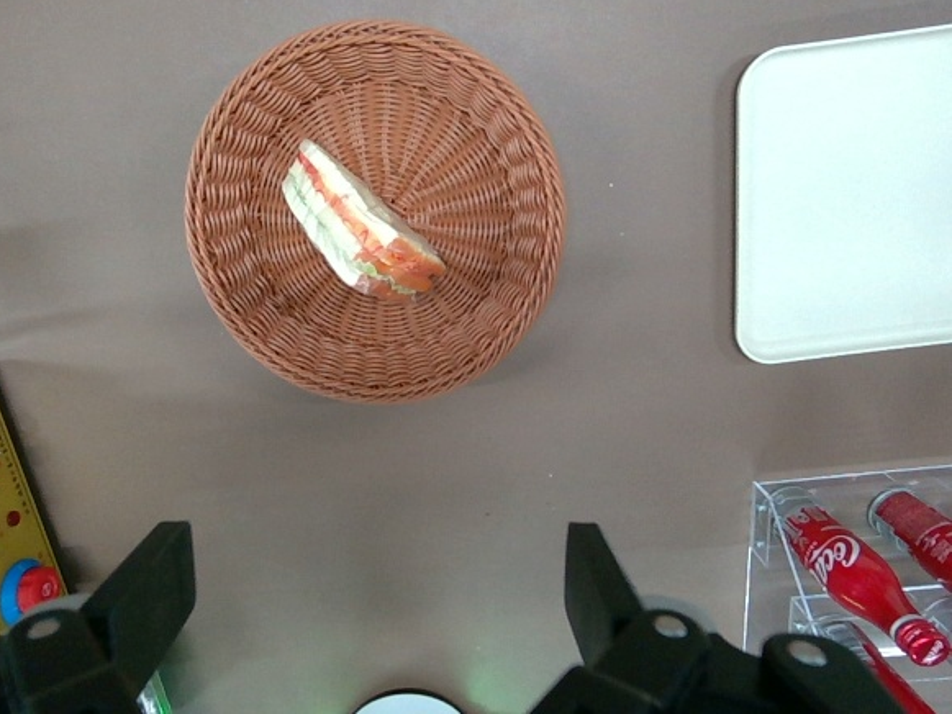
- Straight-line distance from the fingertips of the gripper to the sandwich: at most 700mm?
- Yes.
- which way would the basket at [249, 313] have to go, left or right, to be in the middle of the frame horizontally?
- Right.
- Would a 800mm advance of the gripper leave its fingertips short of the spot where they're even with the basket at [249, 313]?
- No.
